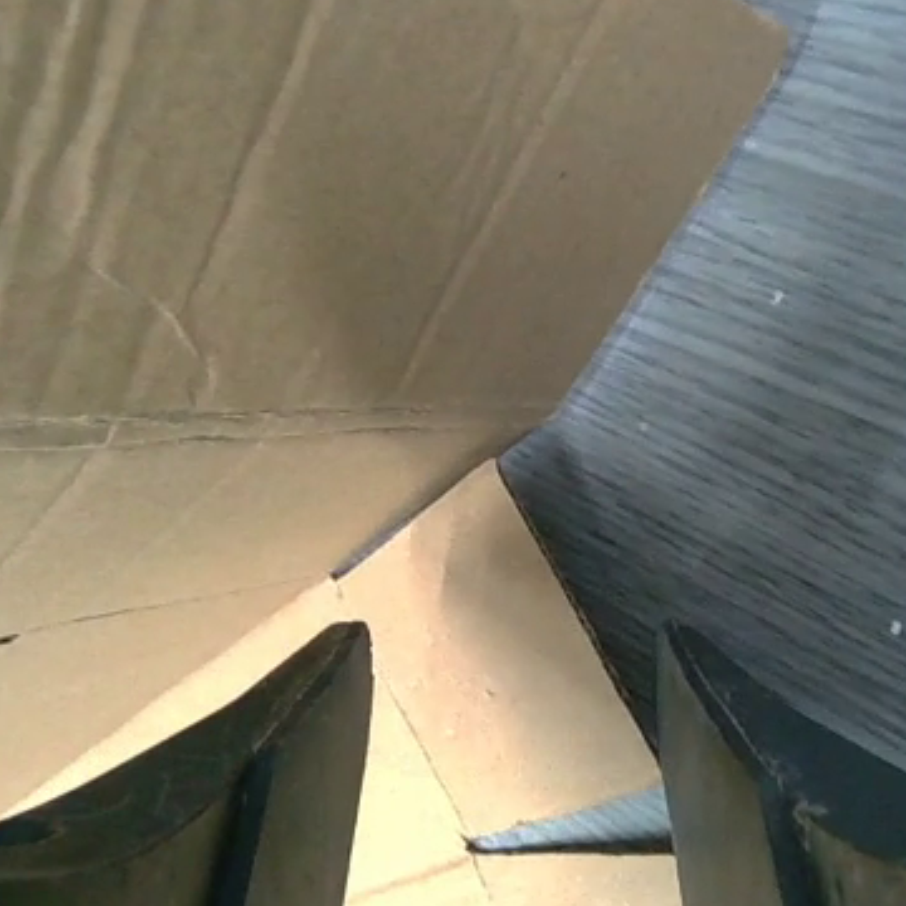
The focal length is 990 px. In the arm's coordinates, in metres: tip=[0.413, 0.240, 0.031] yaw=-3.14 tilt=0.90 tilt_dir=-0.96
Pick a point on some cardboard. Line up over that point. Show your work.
Cardboard: pixel (298, 207)
Where the gripper would land: (559, 615)
Error right in the picture ≈ 0.021 m, after correcting for the viewing angle (in raw pixels, the point is left of the landing spot)
Error up in the picture ≈ 0.055 m
Picture right, in the arm's axes = (cos(yaw), sin(yaw)) = (cos(-3.14), sin(-3.14)) = (-1.000, -0.002)
Picture up, in the arm's axes = (-sin(yaw), cos(yaw)) = (0.002, -1.000)
Move = error right × picture right + error up × picture up = 0.021 × (-1.000, -0.002) + 0.055 × (0.002, -1.000) = (-0.021, -0.055) m
Goal = tip + move = (0.413, 0.240) + (-0.021, -0.055) = (0.392, 0.185) m
Length of the move = √((-0.021)² + (-0.055)²) = 0.059 m
Lined up before the move (within 0.02 m)? 0.059 ≥ 0.02, so no
